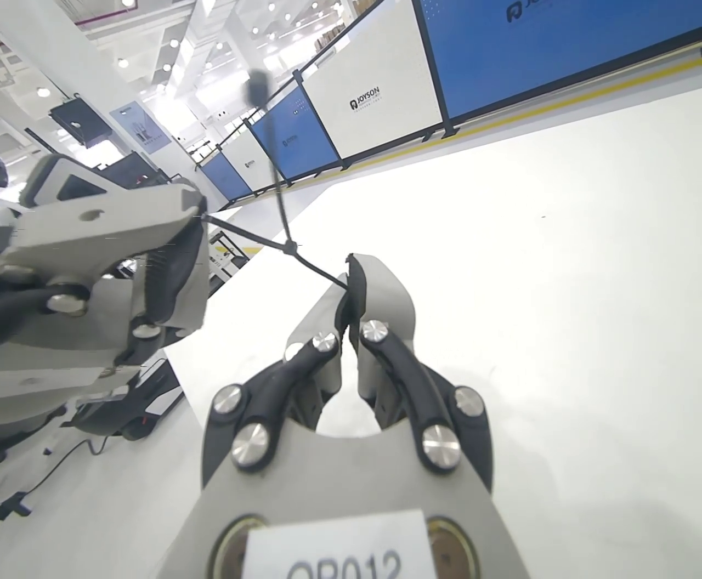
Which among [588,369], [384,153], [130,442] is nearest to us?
[588,369]

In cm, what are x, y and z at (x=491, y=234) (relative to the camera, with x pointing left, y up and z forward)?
(-14.4, 4.3, 28.0)

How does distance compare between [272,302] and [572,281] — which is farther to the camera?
[272,302]

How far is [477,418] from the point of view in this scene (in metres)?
0.065

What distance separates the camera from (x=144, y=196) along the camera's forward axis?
0.081 metres

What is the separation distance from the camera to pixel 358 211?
0.476 m

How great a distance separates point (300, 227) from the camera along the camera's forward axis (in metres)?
0.559

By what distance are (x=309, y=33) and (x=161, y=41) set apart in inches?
86.67

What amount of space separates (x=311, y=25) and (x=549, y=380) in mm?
5579

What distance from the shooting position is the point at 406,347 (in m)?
0.081

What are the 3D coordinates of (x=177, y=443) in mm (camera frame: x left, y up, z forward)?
(915, -835, 1186)

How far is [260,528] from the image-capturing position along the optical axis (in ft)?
0.148

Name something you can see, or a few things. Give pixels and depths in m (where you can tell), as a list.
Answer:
- thin black plastic zip tie (315, 268)
- white table (520, 248): 0.247 m

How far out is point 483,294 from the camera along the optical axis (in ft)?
0.754

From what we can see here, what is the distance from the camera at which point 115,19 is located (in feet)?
10.006

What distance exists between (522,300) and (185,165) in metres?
4.560

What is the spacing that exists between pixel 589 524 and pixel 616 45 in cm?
229.1

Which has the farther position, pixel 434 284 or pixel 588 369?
pixel 434 284
